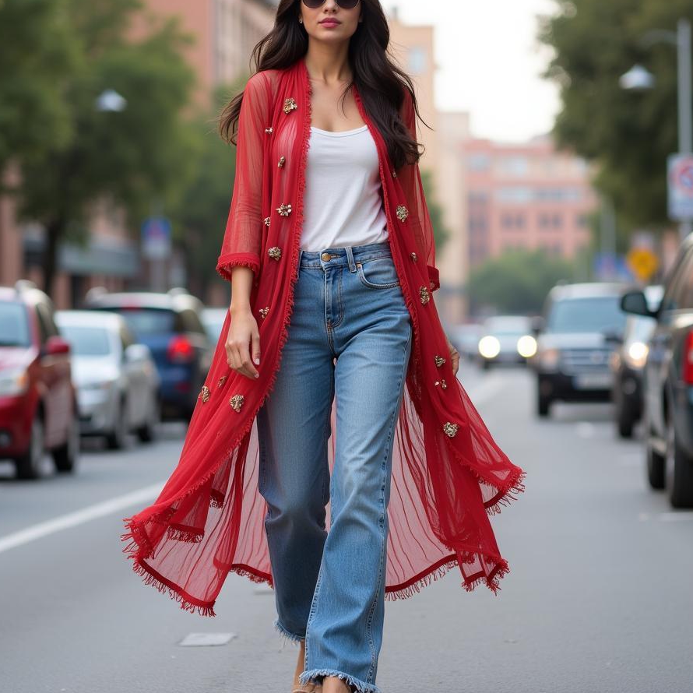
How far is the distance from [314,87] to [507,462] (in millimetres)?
1191

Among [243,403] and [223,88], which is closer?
[243,403]

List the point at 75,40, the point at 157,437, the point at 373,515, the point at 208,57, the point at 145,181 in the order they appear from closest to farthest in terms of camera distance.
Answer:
the point at 373,515 → the point at 157,437 → the point at 75,40 → the point at 145,181 → the point at 208,57

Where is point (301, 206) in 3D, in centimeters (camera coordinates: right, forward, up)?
(-12, 536, 38)

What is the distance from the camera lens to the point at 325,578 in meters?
5.21

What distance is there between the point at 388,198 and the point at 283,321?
17.4 inches

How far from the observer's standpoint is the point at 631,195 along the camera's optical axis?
143 feet

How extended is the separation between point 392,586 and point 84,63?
34218 millimetres

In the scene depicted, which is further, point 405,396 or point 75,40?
point 75,40

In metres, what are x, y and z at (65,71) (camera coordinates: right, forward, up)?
(-5.19, 36.43, 5.09)

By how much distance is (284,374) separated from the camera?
5.37 meters

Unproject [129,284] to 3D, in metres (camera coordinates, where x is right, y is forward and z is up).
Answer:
(-8.26, 75.10, 2.36)

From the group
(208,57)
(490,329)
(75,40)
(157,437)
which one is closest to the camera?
(157,437)

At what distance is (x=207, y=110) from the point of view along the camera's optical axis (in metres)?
68.2

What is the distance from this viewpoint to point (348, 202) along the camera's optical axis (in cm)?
538

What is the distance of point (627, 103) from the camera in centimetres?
4138

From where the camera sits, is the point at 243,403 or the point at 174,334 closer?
the point at 243,403

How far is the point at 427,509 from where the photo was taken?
18.5ft

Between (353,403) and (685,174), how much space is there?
3049 cm

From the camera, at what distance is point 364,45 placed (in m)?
5.58

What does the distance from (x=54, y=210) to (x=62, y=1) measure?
29.3ft

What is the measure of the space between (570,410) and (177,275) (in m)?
26.6

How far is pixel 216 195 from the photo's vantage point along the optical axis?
66.0 m
